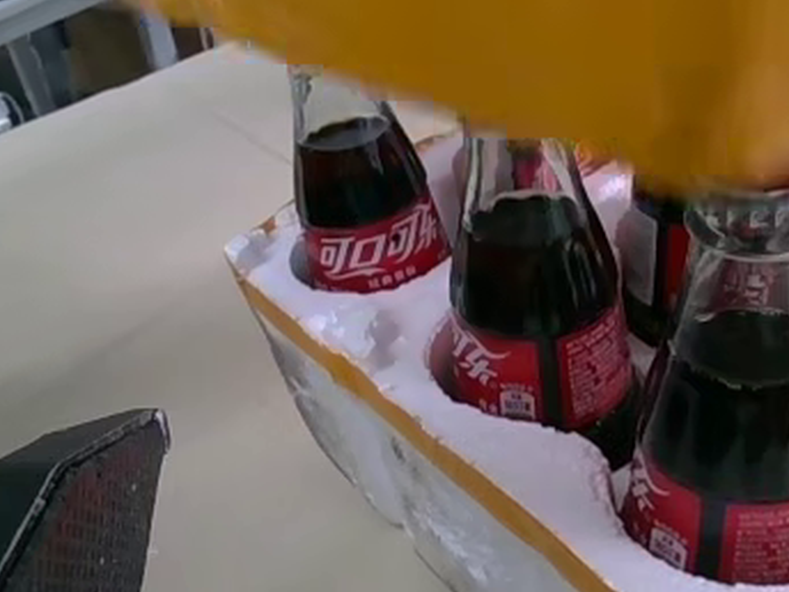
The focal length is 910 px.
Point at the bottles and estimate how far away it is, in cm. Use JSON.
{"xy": [530, 301], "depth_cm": 23.9}
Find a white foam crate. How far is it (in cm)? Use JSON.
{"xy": [544, 558], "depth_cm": 22.1}
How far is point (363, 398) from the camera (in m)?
0.284
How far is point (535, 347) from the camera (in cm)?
24.4
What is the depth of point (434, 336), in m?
0.285
